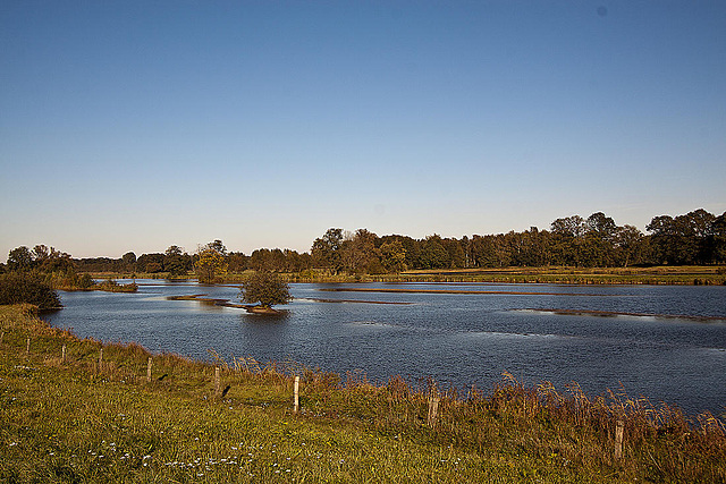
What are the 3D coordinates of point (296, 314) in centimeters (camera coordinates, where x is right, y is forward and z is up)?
(-747, 5891, -817)

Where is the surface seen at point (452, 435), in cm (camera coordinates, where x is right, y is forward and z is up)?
(220, 1291, -478)

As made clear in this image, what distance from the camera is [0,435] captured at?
1066 centimetres

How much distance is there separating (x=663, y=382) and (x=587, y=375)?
3157mm

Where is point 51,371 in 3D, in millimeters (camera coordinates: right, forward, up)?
(-11704, 19672, -4860)

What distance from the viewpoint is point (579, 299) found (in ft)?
246

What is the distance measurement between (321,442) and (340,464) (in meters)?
1.68

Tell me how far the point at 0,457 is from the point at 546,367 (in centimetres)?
2394

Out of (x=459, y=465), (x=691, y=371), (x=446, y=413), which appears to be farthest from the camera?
(x=691, y=371)

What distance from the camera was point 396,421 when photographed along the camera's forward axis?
14281 millimetres

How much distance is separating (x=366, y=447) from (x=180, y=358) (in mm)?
17299

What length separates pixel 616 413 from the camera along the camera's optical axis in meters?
15.0

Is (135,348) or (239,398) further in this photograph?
(135,348)

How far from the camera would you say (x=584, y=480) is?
9891 millimetres

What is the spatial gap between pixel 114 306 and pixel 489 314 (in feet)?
166

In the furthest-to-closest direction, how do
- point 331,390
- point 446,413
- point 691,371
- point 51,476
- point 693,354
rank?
point 693,354 > point 691,371 > point 331,390 > point 446,413 > point 51,476

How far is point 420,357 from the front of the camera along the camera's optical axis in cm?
3033

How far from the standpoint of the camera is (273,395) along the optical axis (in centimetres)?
1852

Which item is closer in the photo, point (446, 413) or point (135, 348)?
point (446, 413)

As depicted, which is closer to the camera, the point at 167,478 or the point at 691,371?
the point at 167,478

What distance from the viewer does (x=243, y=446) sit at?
1077 cm

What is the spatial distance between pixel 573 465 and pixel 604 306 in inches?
2298

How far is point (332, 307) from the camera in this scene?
68.3 m
